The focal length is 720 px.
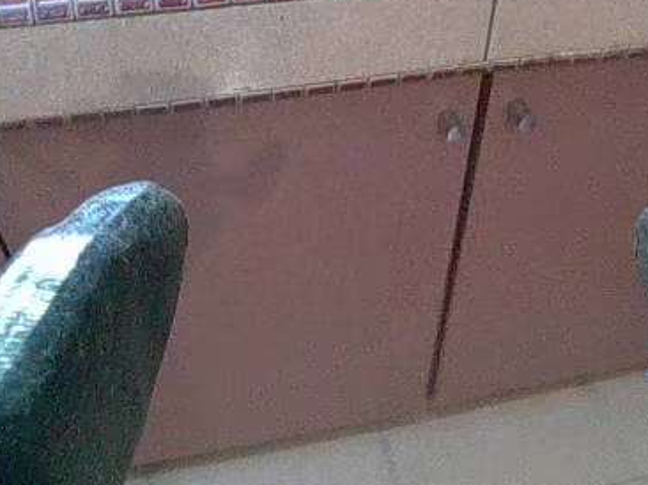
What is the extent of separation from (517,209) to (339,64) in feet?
0.951

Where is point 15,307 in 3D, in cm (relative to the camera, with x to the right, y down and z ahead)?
(-2.8, 0.6, 6.8)

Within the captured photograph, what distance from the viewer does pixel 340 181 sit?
567 mm

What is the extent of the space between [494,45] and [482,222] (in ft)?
0.791

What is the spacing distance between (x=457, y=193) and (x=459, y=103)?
102 mm

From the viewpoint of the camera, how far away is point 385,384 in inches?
33.07

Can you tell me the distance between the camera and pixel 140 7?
0.375 metres

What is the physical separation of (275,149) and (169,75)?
0.448 feet

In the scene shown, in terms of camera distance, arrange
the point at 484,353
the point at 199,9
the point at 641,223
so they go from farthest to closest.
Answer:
the point at 484,353 → the point at 199,9 → the point at 641,223

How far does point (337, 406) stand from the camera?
0.855 m

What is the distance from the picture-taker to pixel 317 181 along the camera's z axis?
0.561m

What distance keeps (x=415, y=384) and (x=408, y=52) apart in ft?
1.694

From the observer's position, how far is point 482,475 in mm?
888

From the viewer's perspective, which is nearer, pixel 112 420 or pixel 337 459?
pixel 112 420

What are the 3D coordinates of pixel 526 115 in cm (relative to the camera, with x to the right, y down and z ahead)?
(15.9, -10.0, 54.8)

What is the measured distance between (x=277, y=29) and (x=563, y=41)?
187 millimetres

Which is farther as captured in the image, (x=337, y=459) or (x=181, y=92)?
(x=337, y=459)

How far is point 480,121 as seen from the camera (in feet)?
1.811

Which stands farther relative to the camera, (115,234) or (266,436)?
(266,436)

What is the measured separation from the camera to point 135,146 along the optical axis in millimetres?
498

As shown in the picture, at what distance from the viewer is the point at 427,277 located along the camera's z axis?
2.293 feet

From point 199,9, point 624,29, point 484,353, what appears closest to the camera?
point 199,9

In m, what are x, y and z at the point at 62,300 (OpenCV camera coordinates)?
(-0.024, 0.005, 0.069)
